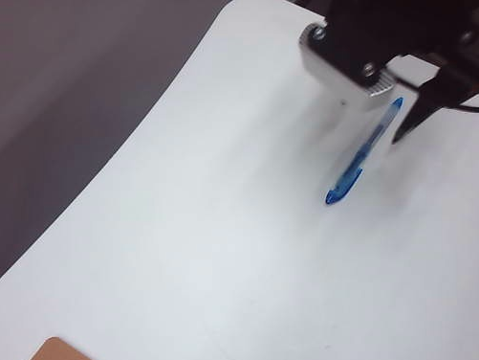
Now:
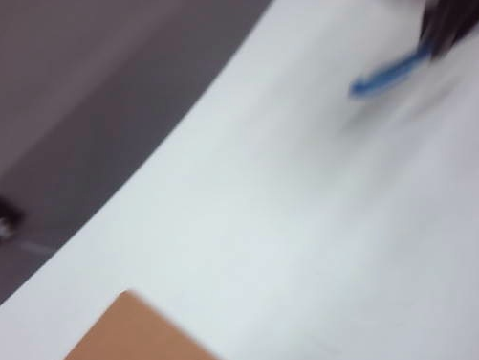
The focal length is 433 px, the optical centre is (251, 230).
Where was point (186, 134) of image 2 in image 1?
[112, 173]
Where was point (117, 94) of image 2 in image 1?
[44, 133]
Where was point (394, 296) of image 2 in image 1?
[320, 320]
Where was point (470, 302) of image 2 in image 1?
[389, 319]
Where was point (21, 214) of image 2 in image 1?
out of view
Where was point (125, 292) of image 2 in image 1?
[51, 339]
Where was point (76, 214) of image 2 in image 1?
[4, 258]
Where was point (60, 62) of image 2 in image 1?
out of view
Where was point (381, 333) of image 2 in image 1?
[311, 357]
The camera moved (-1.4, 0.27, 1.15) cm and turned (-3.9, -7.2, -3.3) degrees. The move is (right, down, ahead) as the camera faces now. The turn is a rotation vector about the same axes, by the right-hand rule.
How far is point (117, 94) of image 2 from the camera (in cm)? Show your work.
In image 1: (44, 133)
Lens distortion: small
Without the rotation = (44, 133) rotated by (3.9, 7.2, 3.3) degrees = (111, 97)
Shift in x = 111 - 117 = -6 px, too small to triangulate
Depth: about 83.4 cm
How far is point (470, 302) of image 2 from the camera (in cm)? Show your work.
In image 1: (389, 319)
Lens distortion: small
Without the rotation = (389, 319) rotated by (3.9, 7.2, 3.3) degrees = (445, 302)
Shift in x = 445 - 470 = -25 px
Pixels from centre = 445 - 251 = 194 px
Depth = (focal length * move right - pixels from centre * move ahead) / shift = (433 * (-1.4) - 194 * 1.15) / (-25) = (-606.2 - 223.1) / (-25) = -829.3 / (-25) = 33.2 cm
